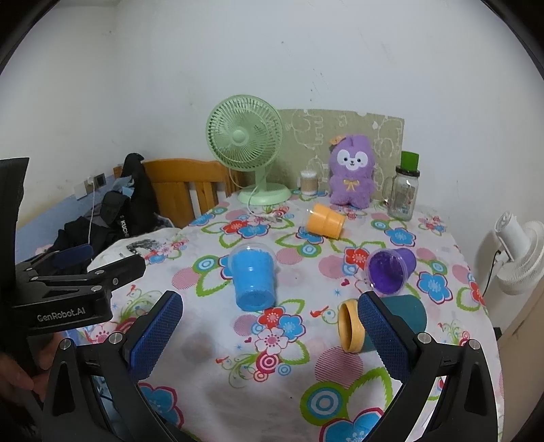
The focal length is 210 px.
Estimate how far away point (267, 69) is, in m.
0.552
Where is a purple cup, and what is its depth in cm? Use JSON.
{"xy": [390, 267], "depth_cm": 33.0}
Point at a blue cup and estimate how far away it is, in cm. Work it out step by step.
Location: (252, 263)
Endpoints: (232, 277), (275, 277)
Apparent size = 275 - 232 = 43 px
True size ≈ 6.0 cm
Depth = focal length · true size / apparent size = 210 · 6.0 / 43 = 29.3 cm
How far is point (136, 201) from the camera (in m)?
0.844
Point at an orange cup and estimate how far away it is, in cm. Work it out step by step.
Location: (325, 221)
Endpoints: (308, 216), (343, 225)
Apparent size = √((343 - 308)² + (225 - 216)²) = 36 px
True size ≈ 7.5 cm
Depth = focal length · true size / apparent size = 210 · 7.5 / 36 = 43.8 cm
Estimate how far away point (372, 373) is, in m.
0.184
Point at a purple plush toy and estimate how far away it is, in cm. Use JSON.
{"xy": [352, 162], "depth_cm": 54.5}
